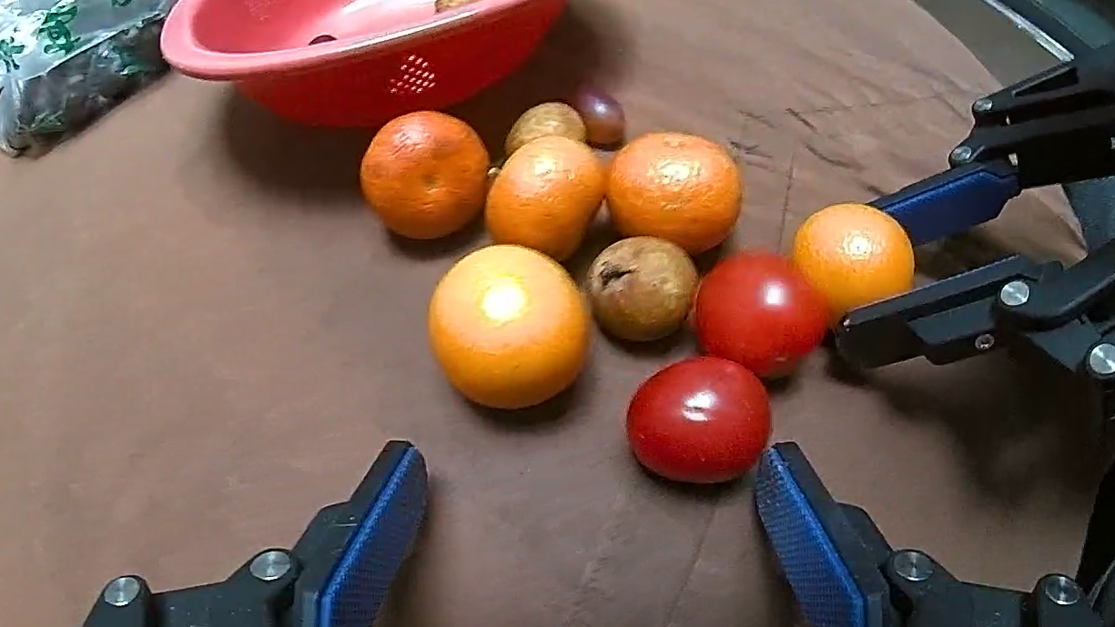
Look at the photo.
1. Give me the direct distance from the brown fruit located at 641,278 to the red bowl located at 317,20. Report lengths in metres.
~0.235 metres
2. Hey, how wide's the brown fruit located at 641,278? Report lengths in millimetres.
~26 millimetres
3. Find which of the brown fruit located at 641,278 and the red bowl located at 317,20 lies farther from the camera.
The red bowl
